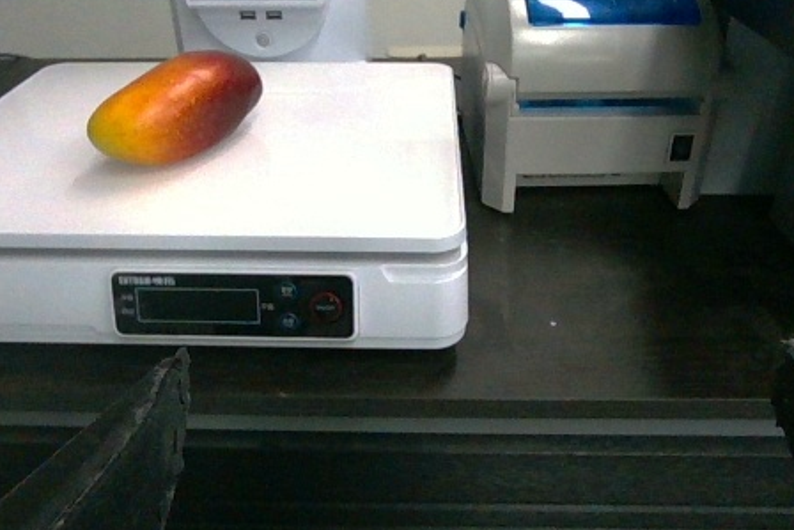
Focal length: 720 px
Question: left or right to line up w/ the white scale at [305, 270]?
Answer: Left

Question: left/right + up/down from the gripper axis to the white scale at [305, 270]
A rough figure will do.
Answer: 3 inches to the left, 6 inches down

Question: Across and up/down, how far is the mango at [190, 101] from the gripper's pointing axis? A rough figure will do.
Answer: 6 inches to the left, 3 inches down

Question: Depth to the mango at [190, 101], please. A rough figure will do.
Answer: 17 inches

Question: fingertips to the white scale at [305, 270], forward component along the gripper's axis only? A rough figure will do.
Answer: 9 inches

